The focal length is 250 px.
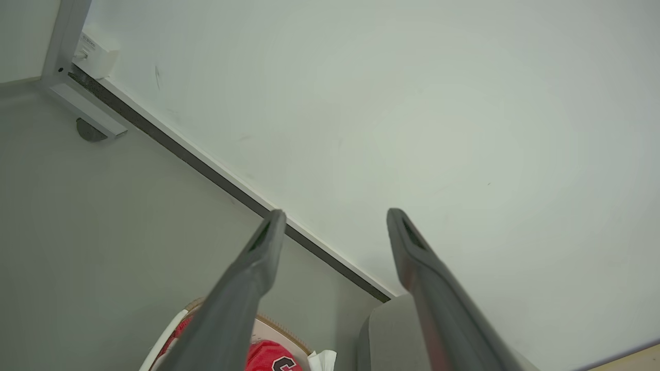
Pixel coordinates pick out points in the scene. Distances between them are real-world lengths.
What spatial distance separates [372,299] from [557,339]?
3.162ft

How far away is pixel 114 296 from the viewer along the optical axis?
44.7 centimetres

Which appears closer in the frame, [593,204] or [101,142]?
[101,142]

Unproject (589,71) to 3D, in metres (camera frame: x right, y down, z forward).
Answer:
(0.628, -0.305, 0.571)

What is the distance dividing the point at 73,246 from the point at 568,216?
1305mm

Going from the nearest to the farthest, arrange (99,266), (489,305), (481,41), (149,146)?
(99,266) → (481,41) → (149,146) → (489,305)

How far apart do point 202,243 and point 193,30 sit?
20.74 inches

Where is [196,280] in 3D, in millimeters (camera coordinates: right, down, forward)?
(-314, 194, 576)

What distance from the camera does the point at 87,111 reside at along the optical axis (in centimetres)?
54.8

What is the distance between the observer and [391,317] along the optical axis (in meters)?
0.70

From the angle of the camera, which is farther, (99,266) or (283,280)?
(283,280)

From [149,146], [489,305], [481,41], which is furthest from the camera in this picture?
[489,305]

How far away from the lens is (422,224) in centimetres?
84.3

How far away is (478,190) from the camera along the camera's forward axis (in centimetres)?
76.5

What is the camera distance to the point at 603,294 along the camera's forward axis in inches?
38.17

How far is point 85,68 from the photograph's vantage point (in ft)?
1.96

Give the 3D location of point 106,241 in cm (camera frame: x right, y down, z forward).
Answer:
(-45.6, 9.2, 49.2)

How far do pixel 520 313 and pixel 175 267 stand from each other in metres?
1.32

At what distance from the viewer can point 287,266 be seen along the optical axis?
0.81 metres

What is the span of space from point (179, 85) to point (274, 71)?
26.3 centimetres

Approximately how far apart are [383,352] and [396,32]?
2.573 feet

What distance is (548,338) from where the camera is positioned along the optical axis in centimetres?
114.9
